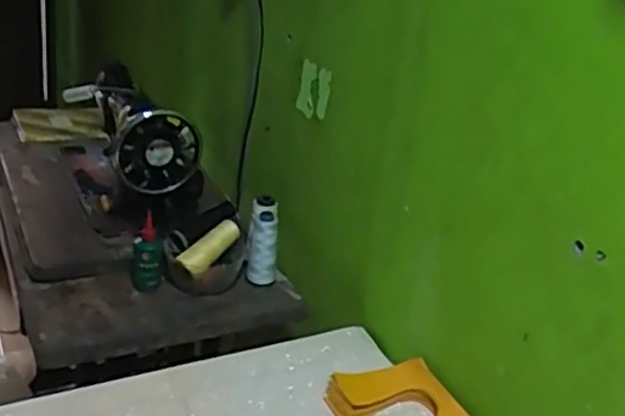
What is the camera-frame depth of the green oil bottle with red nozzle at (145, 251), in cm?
102.9
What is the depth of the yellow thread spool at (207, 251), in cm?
105.7
